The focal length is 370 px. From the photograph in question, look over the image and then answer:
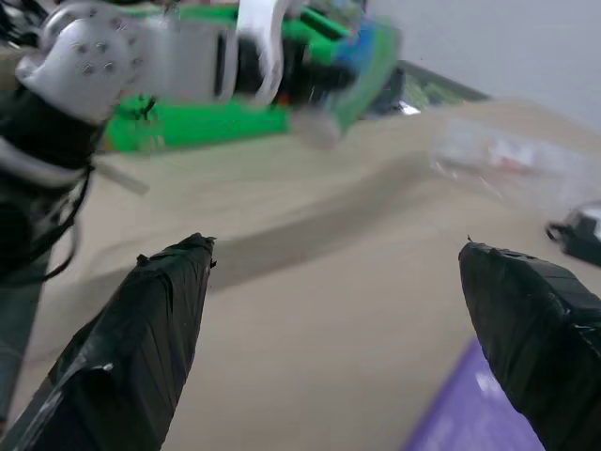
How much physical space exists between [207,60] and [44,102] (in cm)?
10.0

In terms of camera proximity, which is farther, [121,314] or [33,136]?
[33,136]

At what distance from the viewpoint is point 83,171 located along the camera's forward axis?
0.822 feet

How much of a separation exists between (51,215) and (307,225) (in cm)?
22.0

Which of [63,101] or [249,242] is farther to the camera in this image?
[249,242]

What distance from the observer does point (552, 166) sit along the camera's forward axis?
454 mm

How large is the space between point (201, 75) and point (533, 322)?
0.784 feet

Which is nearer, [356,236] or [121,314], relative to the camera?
[121,314]

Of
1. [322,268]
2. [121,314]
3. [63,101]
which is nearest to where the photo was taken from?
[121,314]

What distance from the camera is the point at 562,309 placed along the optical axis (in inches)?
2.46

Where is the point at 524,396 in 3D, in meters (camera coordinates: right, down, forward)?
(0.046, 0.034, 0.072)

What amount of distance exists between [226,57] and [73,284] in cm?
22.1

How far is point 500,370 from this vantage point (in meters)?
0.080

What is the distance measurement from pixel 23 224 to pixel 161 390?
0.231m

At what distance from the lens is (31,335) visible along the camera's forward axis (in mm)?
267

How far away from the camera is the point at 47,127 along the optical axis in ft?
0.715

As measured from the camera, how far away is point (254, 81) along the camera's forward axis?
0.265 metres

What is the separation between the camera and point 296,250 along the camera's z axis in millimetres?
348

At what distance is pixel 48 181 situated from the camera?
0.233m

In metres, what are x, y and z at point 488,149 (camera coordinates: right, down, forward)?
(0.258, -0.100, 0.487)

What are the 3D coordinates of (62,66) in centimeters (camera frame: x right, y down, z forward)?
(-13.1, -9.0, 20.5)

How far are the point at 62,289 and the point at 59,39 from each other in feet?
0.639

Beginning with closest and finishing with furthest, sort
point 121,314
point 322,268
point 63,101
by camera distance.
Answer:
point 121,314 < point 63,101 < point 322,268
